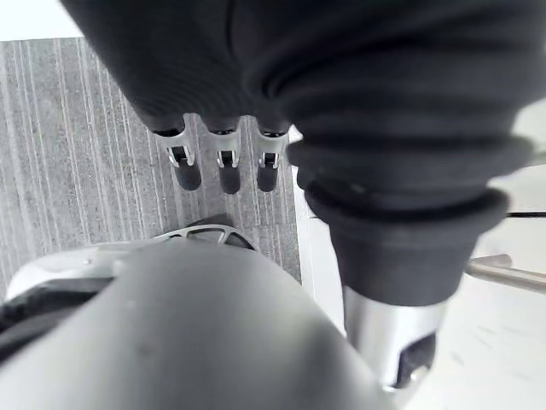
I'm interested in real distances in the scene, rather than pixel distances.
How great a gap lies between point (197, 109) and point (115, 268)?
7.7cm

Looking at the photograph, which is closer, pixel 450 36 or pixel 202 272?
pixel 450 36

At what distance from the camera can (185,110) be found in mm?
78

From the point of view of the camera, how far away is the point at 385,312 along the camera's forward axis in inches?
2.56

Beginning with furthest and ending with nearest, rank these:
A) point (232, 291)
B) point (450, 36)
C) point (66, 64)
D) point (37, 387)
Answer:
point (66, 64) > point (232, 291) > point (37, 387) > point (450, 36)

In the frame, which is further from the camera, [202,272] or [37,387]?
[202,272]

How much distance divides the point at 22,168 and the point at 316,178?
2.444ft

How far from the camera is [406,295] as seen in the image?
6.1 centimetres

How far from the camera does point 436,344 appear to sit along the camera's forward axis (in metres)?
0.088

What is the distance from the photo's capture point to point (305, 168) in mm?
63

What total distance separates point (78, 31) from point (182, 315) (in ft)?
2.362

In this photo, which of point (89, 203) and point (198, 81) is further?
point (89, 203)

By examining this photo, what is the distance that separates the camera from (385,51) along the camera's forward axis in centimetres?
4.1

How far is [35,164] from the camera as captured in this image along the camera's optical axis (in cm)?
55.1

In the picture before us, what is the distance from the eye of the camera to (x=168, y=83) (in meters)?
0.067

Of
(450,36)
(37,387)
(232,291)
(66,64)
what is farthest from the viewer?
(66,64)

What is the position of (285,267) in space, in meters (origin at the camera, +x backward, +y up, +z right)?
(-0.668, -0.144, 0.011)

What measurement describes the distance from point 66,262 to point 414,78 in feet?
0.849

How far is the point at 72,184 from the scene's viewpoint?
568 mm

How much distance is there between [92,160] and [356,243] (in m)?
0.681

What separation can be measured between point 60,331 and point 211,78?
8.2 cm

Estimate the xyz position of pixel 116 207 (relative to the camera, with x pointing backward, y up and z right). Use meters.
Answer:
(-0.587, 0.011, -0.374)

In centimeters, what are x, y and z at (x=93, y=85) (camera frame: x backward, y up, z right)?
(-56.4, 27.5, -41.0)
